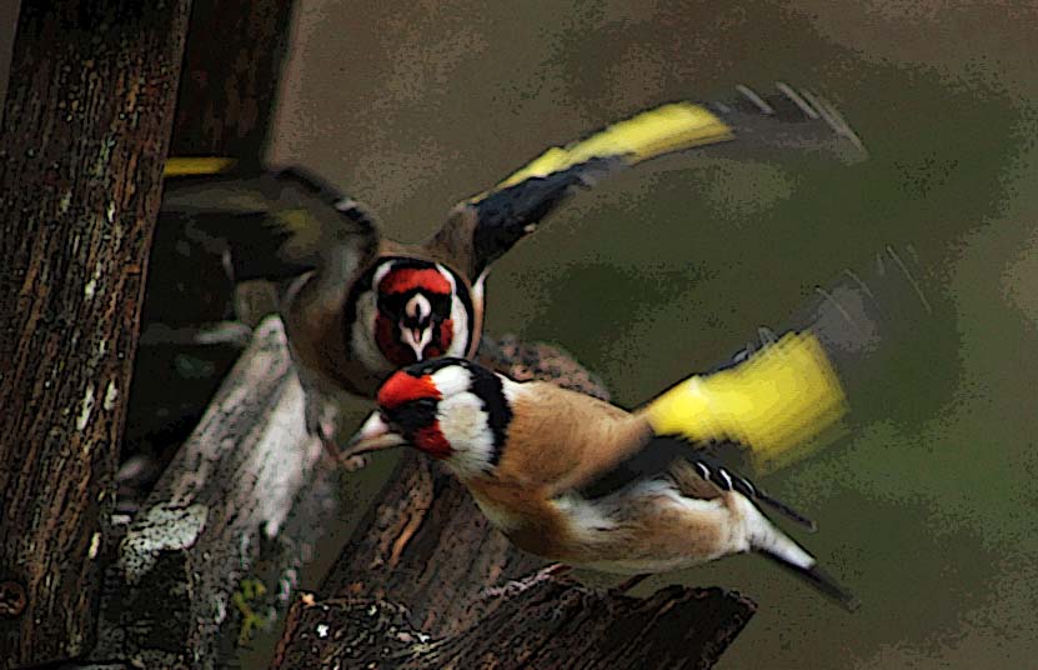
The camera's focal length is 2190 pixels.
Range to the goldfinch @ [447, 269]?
around 20.3 inches
